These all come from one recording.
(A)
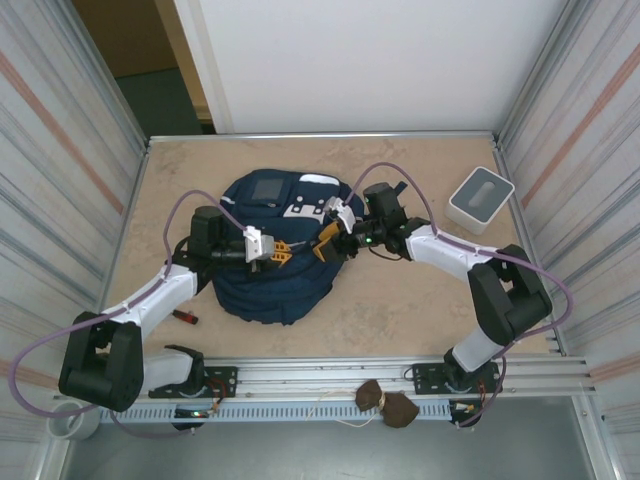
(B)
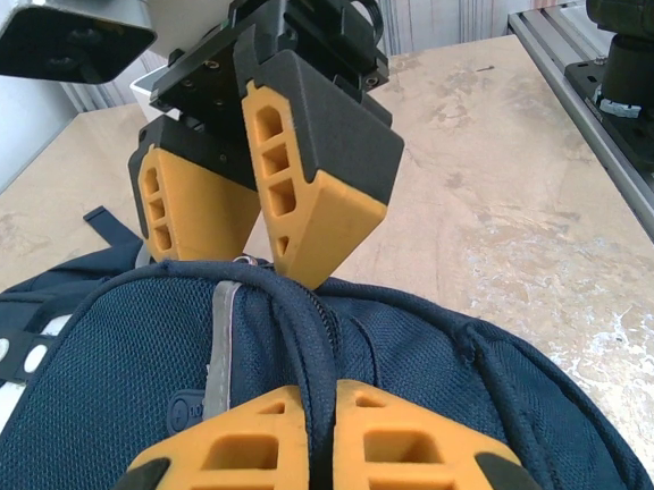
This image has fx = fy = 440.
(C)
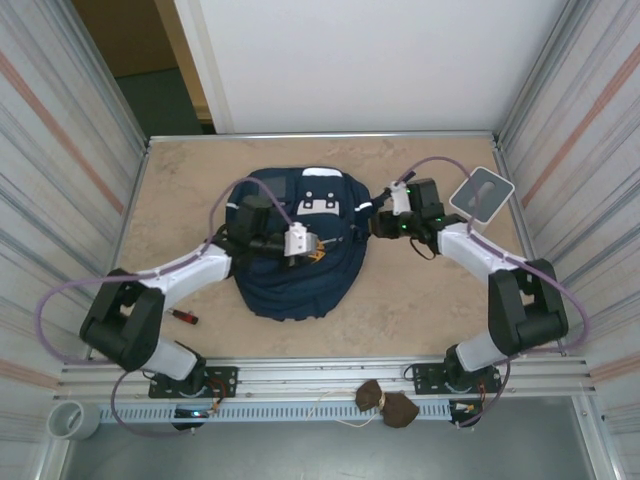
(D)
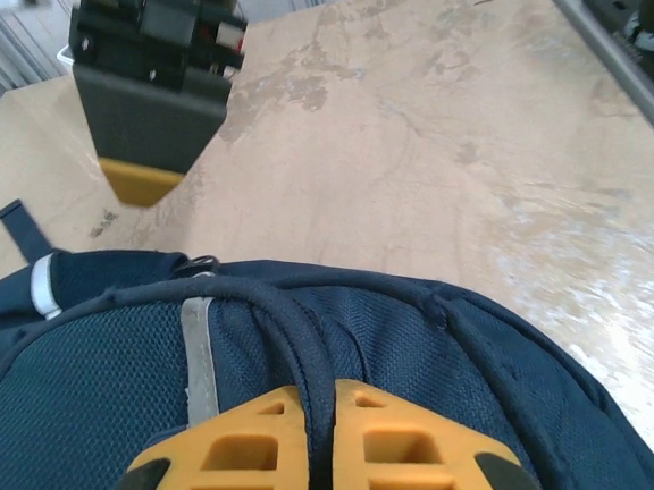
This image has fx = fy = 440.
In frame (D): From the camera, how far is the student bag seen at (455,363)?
11.6 cm
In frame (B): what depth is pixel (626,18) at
35.7 cm
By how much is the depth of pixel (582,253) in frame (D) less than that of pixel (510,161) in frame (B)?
15.1 cm
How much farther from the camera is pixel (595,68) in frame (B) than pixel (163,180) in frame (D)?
29.2 cm
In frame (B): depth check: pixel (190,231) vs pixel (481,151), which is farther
pixel (481,151)
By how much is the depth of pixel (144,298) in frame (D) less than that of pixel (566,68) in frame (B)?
37.9 cm
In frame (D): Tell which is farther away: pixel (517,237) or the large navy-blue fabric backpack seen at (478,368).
pixel (517,237)
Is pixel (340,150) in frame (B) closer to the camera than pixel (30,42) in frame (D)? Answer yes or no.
yes
